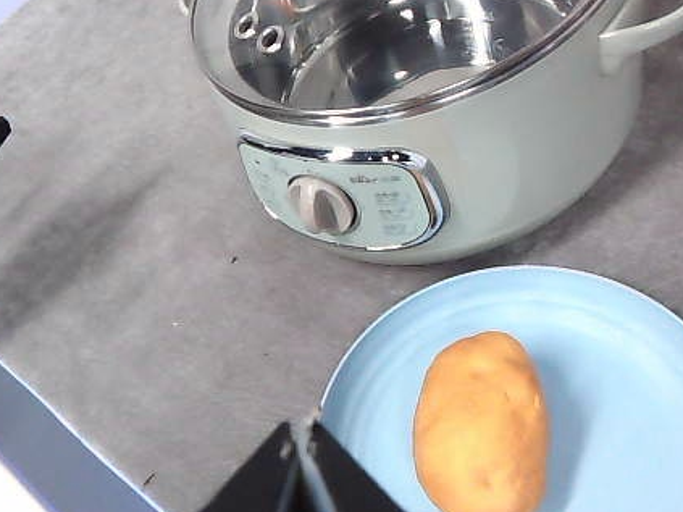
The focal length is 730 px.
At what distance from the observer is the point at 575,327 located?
15.47 inches

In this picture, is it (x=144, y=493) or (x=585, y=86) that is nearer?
(x=585, y=86)

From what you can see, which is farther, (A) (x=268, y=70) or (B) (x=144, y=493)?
(A) (x=268, y=70)

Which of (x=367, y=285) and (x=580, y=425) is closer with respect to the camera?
(x=580, y=425)

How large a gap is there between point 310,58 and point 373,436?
246 millimetres

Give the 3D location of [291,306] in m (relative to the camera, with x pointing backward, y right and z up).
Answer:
(-0.463, -0.032, -0.032)

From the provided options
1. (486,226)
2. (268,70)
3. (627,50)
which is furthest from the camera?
(268,70)

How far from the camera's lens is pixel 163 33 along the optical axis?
0.692 meters

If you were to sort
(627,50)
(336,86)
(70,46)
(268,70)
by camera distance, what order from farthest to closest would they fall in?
(70,46) > (336,86) > (268,70) > (627,50)

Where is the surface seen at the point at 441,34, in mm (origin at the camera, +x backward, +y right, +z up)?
(-508, 67, 149)

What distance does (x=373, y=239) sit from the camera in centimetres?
40.0

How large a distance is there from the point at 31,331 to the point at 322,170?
27.5 centimetres

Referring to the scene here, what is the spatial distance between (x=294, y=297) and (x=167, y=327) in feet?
0.298

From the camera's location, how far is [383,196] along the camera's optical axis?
1.218 feet

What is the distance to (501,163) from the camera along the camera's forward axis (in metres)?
0.368

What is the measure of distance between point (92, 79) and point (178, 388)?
0.362m

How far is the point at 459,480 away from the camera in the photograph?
317 mm

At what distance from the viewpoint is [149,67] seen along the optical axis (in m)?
0.665

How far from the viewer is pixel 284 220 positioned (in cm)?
42.4

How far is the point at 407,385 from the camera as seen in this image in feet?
1.315

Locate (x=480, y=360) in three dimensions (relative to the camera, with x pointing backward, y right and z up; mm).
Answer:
(-336, 64, -48)

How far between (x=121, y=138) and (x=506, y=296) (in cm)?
36.7

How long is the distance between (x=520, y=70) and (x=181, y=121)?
342 millimetres
